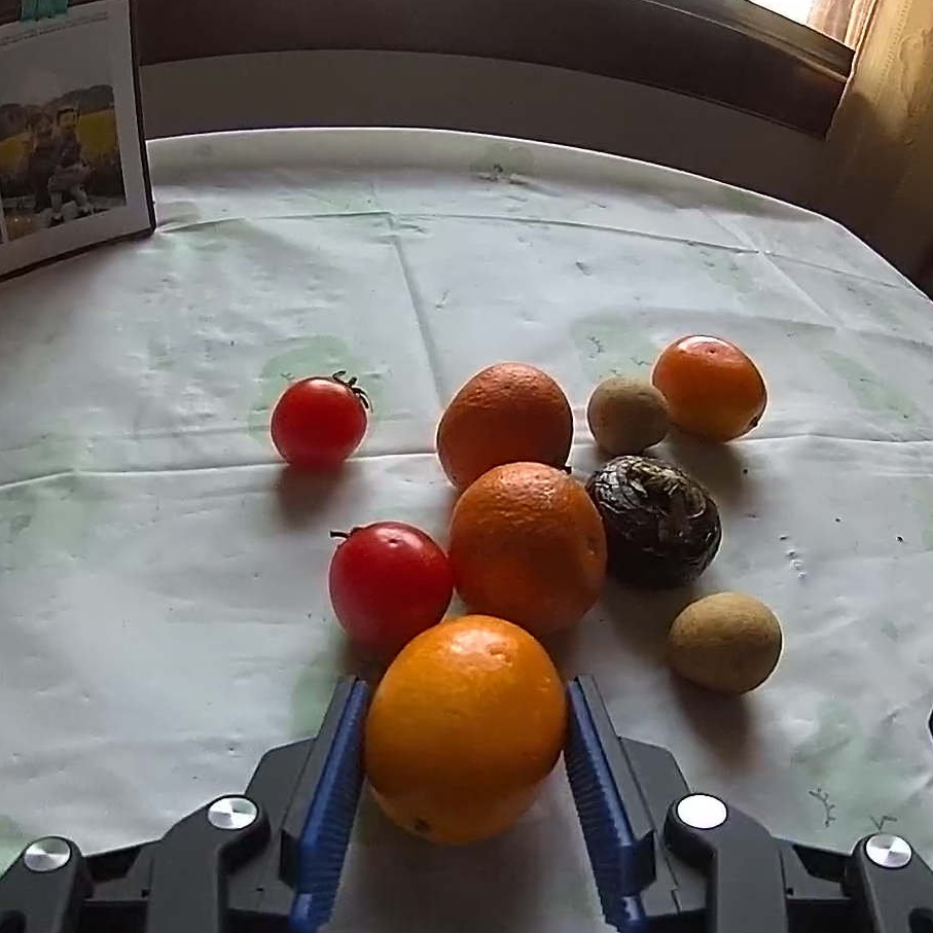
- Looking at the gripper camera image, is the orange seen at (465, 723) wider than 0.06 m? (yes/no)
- no
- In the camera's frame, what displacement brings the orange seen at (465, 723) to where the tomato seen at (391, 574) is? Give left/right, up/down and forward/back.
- left: 0.015 m, up: 0.023 m and forward: 0.031 m
